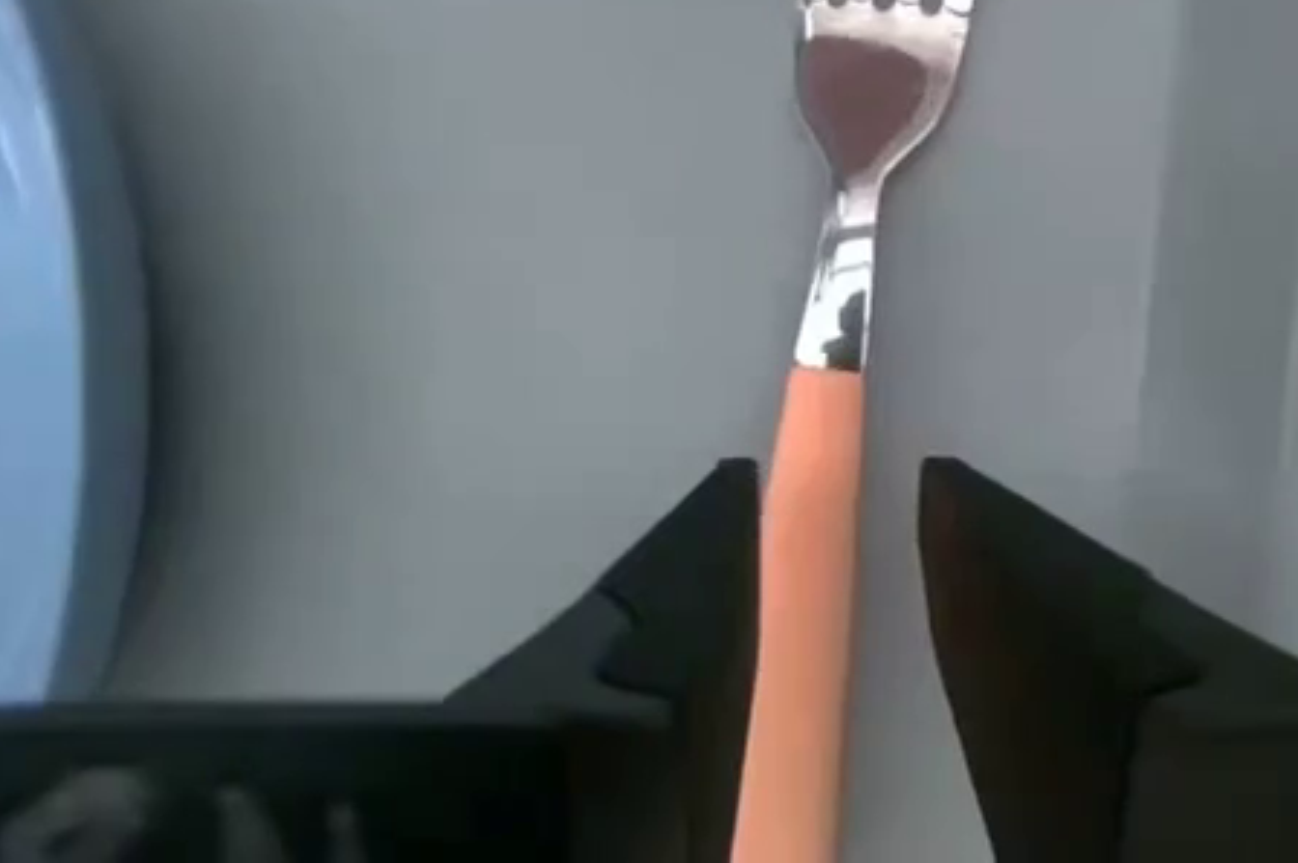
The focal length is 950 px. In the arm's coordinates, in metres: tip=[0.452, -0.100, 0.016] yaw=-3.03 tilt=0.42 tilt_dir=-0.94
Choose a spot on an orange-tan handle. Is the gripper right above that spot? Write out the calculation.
Orange-tan handle: at (809, 499)
Spot straight below the gripper: (870, 484)
Offset right in the image ≈ -0.007 m
Offset up in the image ≈ -0.002 m
Image right, in the arm's axes = (cos(yaw), sin(yaw)) = (cos(-3.03), sin(-3.03)) = (-0.994, -0.111)
Image up, in the arm's axes = (-sin(yaw), cos(yaw)) = (0.111, -0.994)
Move = offset right × image right + offset up × image up = -0.007 × (-0.994, -0.111) + (-0.002) × (0.111, -0.994) = (0.007, 0.003) m
New position = tip + move = (0.452, -0.100) + (0.007, 0.003) = (0.459, -0.097) m
Length of the move = √(0.007² + 0.003²) = 0.008 m
Lined up (within 0.02 m)? 0.008 < 0.02, so yes
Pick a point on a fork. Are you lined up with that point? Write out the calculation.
Fork: at (879, 41)
Spot straight below the gripper: (870, 484)
Offset right in the image ≈ 0.001 m
Offset up in the image ≈ 0.060 m
Image right, in the arm's axes = (cos(yaw), sin(yaw)) = (cos(-3.03), sin(-3.03)) = (-0.994, -0.111)
Image up, in the arm's axes = (-sin(yaw), cos(yaw)) = (0.111, -0.994)
Move = offset right × image right + offset up × image up = 0.001 × (-0.994, -0.111) + 0.060 × (0.111, -0.994) = (0.006, -0.060) m
New position = tip + move = (0.452, -0.100) + (0.006, -0.060) = (0.458, -0.160) m
Length of the move = √(0.006² + (-0.060)²) = 0.060 m
Lined up (within 0.02 m)? 0.060 ≥ 0.02, so no
